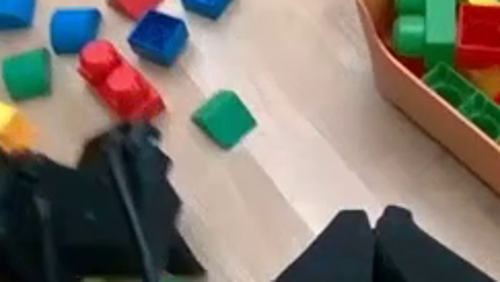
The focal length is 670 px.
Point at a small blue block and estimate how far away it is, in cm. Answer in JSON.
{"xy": [157, 40], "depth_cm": 49.0}
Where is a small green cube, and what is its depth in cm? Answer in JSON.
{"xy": [221, 116], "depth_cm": 45.6}
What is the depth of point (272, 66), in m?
0.493
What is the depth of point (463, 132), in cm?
38.6
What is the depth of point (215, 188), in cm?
44.6
